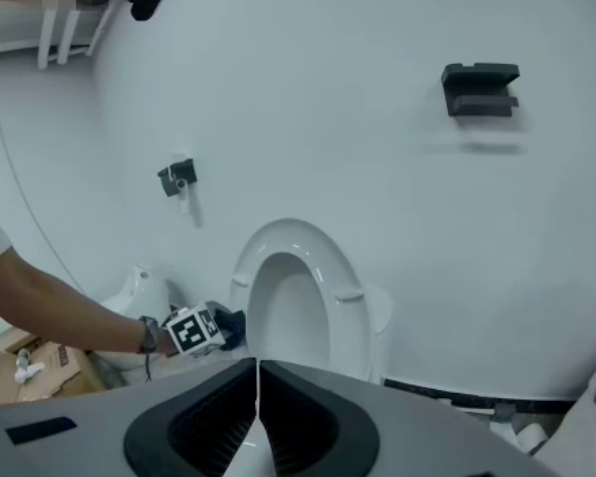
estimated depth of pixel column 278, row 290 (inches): 17.1
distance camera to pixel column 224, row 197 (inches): 32.0
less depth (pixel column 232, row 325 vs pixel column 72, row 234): pixel column 232, row 325
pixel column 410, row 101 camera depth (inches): 17.6
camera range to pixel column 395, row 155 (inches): 20.1
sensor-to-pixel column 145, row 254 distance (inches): 55.1
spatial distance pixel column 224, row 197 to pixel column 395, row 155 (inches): 25.0
